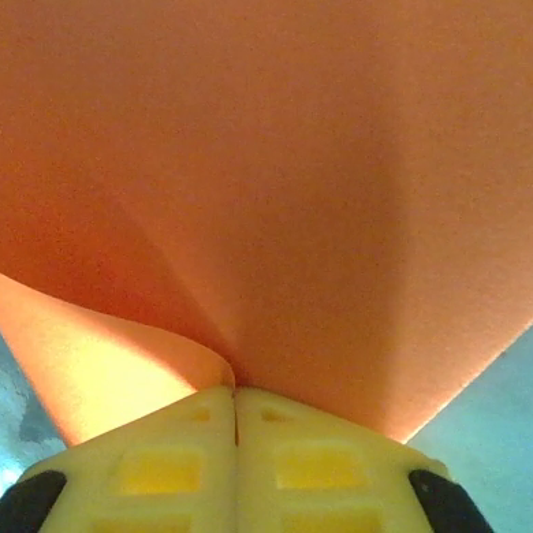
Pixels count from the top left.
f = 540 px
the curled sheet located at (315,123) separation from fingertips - 0.053 metres.
